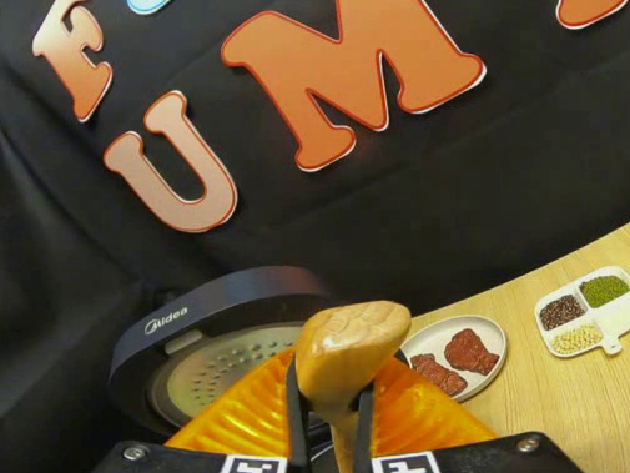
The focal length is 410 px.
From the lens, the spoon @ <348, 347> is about 10.6 centimeters away.
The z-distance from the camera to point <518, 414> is 42.7 centimeters.
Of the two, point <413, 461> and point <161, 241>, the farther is point <161, 241>.
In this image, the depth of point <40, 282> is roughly 92.4 centimeters.
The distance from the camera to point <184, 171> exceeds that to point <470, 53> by 28.5 centimeters.
